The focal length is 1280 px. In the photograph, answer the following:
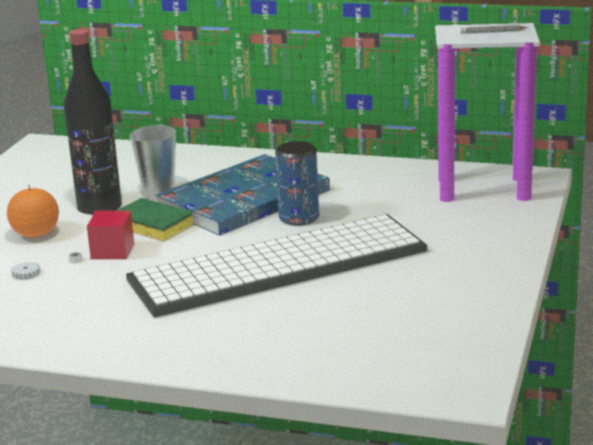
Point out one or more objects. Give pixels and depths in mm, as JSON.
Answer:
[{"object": "cup", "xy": [155, 158], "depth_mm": 2120}, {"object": "can", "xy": [297, 183], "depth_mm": 2004}]

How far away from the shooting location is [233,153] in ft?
7.68

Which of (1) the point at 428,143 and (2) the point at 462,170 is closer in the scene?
(2) the point at 462,170

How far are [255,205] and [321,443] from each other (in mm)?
829

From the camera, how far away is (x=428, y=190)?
2.14 metres

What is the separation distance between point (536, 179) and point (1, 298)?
2.982 ft

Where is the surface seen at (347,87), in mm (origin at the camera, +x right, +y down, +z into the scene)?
(96, -252, 2388)

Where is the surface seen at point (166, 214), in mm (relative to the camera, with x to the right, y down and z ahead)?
(-208, -13, 2042)

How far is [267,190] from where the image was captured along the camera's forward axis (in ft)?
6.94

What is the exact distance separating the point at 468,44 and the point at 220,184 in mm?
477

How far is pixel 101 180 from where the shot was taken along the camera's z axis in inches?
82.36

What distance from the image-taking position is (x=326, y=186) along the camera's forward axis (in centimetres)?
215.4

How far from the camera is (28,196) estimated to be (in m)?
2.01

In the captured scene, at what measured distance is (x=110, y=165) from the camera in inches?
82.46

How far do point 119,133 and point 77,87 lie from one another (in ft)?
1.75

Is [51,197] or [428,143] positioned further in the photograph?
[428,143]

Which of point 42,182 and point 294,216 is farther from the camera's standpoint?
point 42,182

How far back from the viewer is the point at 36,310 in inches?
71.60
